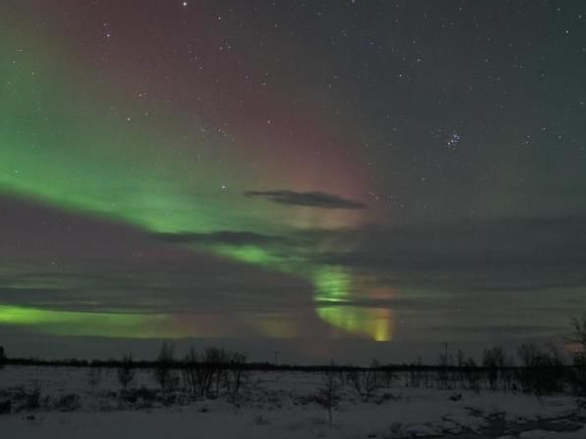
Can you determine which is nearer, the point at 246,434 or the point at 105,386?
the point at 246,434

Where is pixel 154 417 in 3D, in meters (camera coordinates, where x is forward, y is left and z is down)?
(28.57, 8.27, 11.91)

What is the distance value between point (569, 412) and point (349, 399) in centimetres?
1973

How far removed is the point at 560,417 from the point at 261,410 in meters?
25.0

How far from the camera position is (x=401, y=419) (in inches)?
1392

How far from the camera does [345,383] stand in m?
76.2

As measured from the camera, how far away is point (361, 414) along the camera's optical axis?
122ft

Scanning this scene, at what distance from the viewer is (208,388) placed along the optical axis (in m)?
49.6

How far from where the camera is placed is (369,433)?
96.2 ft

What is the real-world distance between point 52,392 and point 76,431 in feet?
71.6

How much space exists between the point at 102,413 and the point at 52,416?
325cm

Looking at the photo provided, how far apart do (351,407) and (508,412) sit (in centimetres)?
1415

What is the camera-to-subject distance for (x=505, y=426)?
34214 mm

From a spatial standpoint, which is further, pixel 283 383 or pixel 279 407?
pixel 283 383

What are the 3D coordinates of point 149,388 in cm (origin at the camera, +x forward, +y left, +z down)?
(4858, 1453, 1726)

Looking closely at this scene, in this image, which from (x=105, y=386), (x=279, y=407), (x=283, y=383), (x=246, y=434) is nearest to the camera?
(x=246, y=434)

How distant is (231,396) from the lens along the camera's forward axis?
44145 millimetres

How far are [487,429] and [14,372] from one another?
70722 mm

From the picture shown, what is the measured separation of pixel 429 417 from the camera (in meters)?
38.0

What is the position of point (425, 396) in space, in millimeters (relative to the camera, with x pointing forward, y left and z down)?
(55119, -14795, 20243)

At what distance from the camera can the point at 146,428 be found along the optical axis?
25.2m

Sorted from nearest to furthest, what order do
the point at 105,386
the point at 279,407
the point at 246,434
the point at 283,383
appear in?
the point at 246,434, the point at 279,407, the point at 105,386, the point at 283,383
